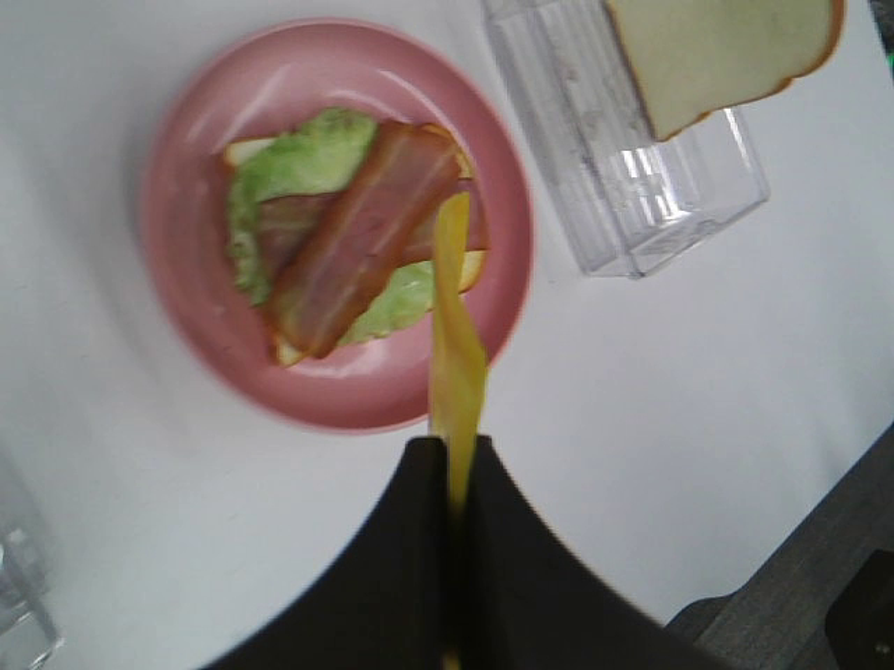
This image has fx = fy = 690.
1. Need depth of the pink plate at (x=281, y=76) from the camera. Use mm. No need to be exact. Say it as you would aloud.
three hundred fifty-one millimetres
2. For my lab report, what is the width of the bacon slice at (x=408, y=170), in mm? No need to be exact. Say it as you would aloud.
forty-three millimetres
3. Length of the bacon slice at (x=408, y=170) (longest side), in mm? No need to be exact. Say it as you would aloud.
one hundred thirty-three millimetres
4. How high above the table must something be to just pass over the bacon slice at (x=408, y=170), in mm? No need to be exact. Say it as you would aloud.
thirty-six millimetres
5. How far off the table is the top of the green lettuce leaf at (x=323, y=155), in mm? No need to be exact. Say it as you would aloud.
thirty millimetres
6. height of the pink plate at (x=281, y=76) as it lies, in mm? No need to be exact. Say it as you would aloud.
twenty-eight millimetres
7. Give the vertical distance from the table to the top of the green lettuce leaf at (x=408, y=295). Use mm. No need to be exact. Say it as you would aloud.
thirty-two millimetres
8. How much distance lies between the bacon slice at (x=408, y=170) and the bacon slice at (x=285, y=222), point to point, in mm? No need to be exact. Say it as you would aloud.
seventy-one millimetres
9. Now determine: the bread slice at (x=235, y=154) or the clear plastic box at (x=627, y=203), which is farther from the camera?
the clear plastic box
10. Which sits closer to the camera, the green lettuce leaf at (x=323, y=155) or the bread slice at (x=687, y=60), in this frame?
the green lettuce leaf
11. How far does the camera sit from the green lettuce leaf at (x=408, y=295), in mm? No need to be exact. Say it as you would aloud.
three hundred fifty-three millimetres
